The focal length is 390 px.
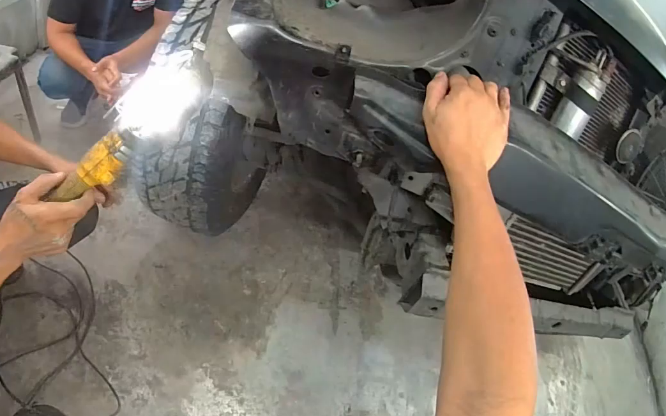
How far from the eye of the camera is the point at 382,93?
18.29 inches

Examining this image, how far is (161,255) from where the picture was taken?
105.8 cm

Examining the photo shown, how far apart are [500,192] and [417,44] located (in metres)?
0.259

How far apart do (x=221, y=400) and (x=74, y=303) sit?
1.484 feet

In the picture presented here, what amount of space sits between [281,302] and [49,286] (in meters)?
0.652

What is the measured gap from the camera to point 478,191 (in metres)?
0.357

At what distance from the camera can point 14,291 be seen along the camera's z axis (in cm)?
74.5

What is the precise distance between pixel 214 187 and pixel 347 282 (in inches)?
22.53

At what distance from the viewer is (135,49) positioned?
39.53 inches

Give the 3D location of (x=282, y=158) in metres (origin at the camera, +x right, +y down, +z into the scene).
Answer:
(-0.143, -0.139, 1.105)

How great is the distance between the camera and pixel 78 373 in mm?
697

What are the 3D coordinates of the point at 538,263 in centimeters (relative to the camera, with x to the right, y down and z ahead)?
(35.4, 8.4, 59.0)

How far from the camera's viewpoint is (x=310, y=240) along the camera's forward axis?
1298 mm

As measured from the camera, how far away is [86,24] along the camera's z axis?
42.38 inches

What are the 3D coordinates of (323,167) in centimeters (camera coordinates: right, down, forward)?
(-2.5, -11.1, 109.3)

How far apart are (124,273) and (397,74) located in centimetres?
87.2

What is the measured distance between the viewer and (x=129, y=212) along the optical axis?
1092 millimetres
